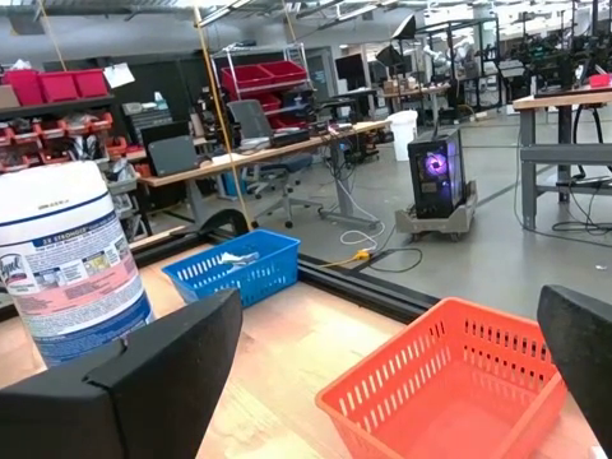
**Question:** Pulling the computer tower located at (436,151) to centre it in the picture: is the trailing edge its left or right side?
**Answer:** Right.

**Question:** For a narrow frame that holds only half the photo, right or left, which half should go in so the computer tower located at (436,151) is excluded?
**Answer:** Left.

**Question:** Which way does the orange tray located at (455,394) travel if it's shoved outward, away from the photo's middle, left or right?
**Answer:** Right.

